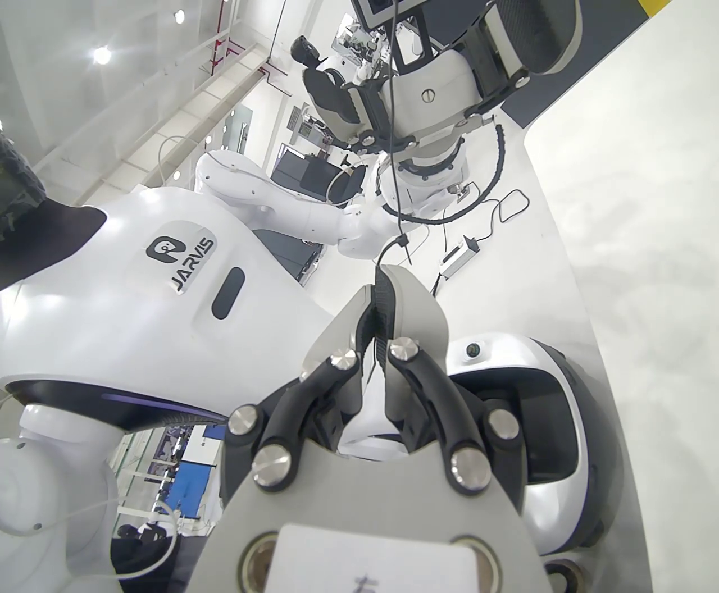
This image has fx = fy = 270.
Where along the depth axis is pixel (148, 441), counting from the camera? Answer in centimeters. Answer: 444.3
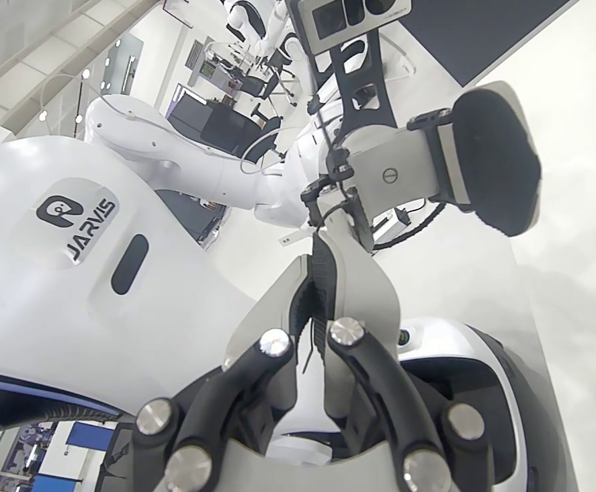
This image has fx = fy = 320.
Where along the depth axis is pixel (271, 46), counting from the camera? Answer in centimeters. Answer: 224.2
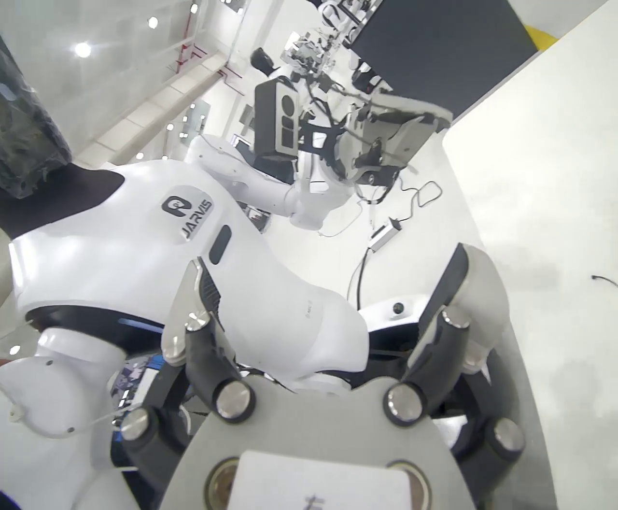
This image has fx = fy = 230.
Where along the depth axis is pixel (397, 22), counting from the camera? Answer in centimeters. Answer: 122.5
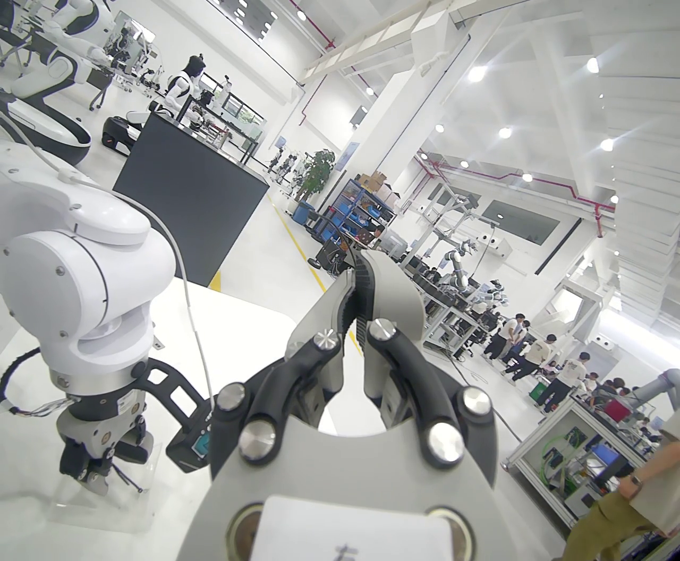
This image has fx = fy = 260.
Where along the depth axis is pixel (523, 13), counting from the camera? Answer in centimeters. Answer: 300.4
